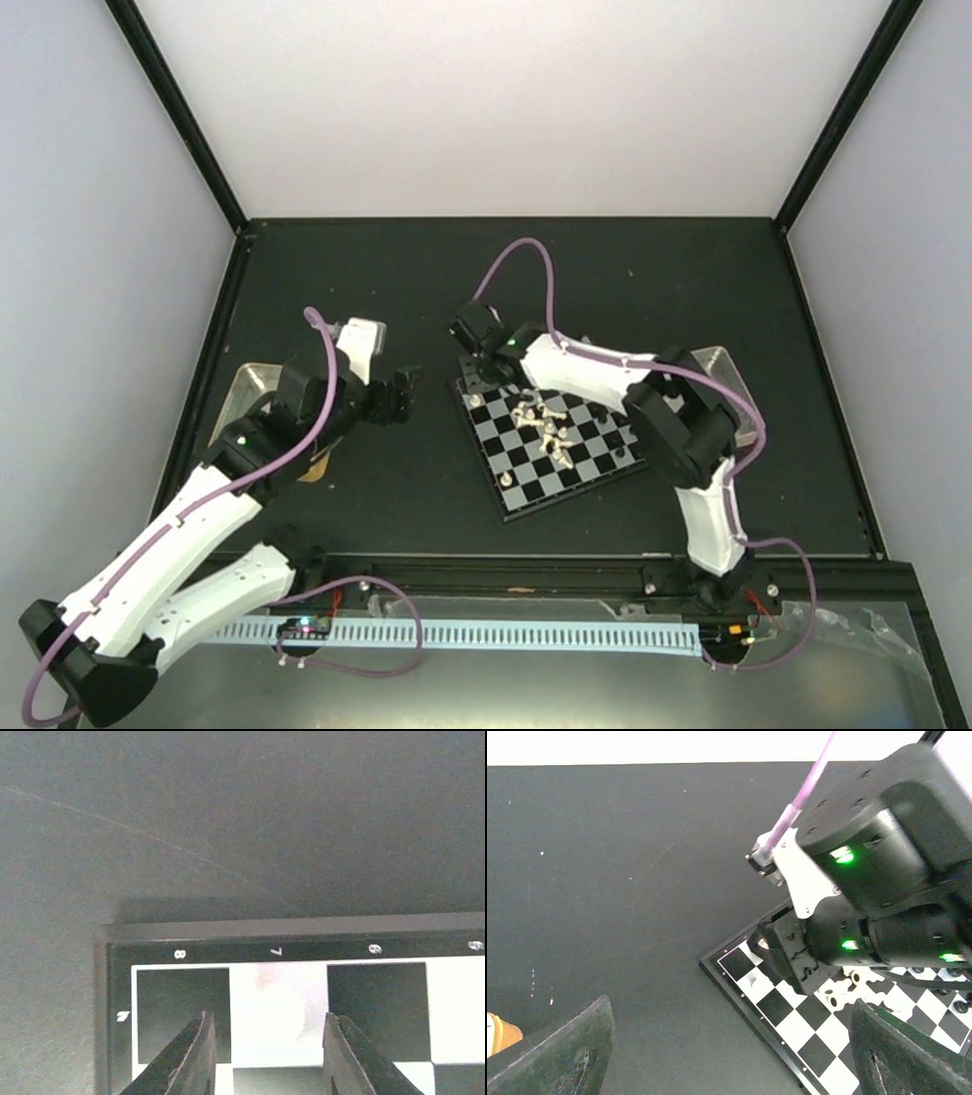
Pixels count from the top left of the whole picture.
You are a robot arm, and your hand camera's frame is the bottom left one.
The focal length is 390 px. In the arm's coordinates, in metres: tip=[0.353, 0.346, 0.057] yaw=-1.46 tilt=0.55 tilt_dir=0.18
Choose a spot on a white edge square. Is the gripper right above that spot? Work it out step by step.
White edge square: pixel (278, 992)
Where the gripper would land: (273, 1015)
Gap right in the picture: about 0.002 m
Gap up in the picture: about 0.008 m
Picture right, in the arm's axes = (cos(yaw), sin(yaw)) = (cos(-1.46), sin(-1.46)) = (0.111, -0.994)
Picture up, in the arm's axes = (-sin(yaw), cos(yaw)) = (0.994, 0.111)
Move = gap right * picture right + gap up * picture up = 0.002 * (0.111, -0.994) + 0.008 * (0.994, 0.111) = (0.008, -0.001) m
New position = tip + move = (0.353, 0.346) + (0.008, -0.001) = (0.361, 0.345) m
Distance to move = sqrt(0.008^2 + (-0.001)^2) = 0.008 m
Lined up (within 0.02 m)? 0.008 < 0.02, so yes
